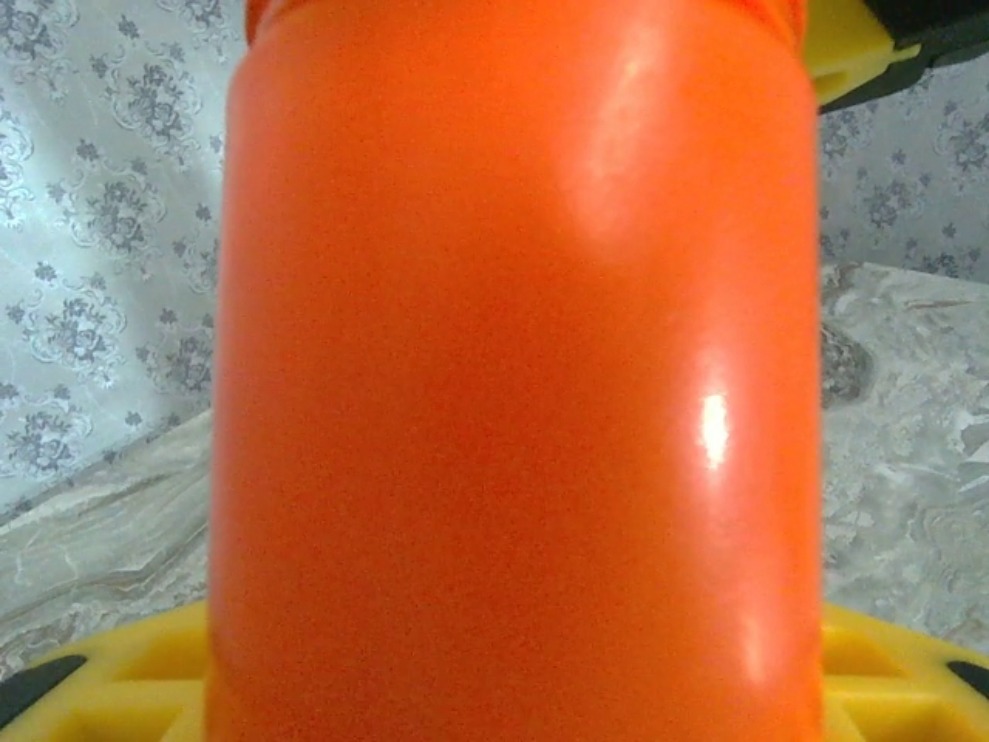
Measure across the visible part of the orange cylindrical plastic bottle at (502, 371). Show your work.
Physical size ≈ 5.3 cm
Endpoints: (217, 371), (818, 371)
Size in the image = 818 - 217 = 601 px
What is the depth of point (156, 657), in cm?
6.5
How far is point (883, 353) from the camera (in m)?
0.461
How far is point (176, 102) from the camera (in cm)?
44.3
